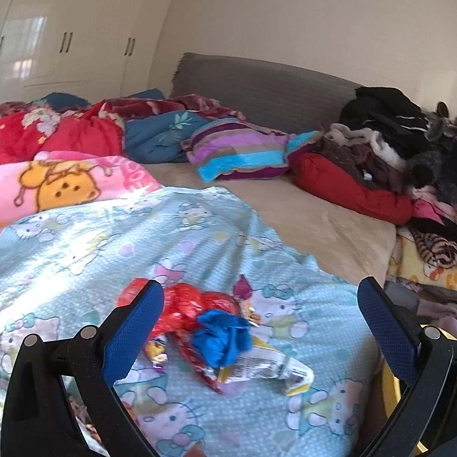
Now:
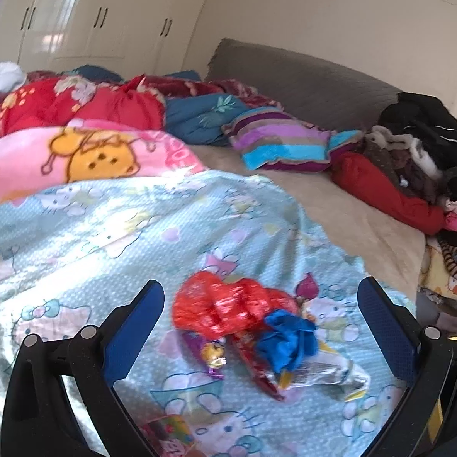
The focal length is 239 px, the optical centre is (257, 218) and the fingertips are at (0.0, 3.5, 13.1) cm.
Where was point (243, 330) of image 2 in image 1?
[181, 329]
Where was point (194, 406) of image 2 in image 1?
[144, 398]
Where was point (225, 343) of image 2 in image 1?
[167, 341]
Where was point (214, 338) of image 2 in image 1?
[154, 336]
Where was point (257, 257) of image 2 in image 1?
[204, 264]
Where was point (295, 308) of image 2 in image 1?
[234, 308]
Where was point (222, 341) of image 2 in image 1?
[163, 339]
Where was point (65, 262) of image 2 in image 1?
[38, 282]
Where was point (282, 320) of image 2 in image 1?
[215, 319]
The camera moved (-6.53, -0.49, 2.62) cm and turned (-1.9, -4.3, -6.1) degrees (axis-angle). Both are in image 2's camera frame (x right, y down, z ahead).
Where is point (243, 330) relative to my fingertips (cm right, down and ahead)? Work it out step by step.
Match in image 1: (181, 329)
Lens distortion: too large to triangulate
Depth by eye ≈ 21.6 cm
Right of the camera ≈ -1.4 cm
Down from the camera ≈ 11.0 cm
Offset = (right, down, depth) - fingertips = (-1.4, 11.0, 21.6) - (0.0, 3.5, 13.1) = (-1.4, 7.5, 8.5) cm
Between the fingers? no
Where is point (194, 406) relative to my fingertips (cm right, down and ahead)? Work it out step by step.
Match in image 1: (144, 398)
Lens distortion: too large to triangulate
Depth by eye ≈ 16.0 cm
Right of the camera ≈ -5.7 cm
Down from the camera ≈ 17.1 cm
Offset = (right, down, depth) - fingertips = (-5.7, 17.1, 16.0) - (0.0, 3.5, 13.1) = (-5.7, 13.6, 2.9) cm
Between the fingers? no
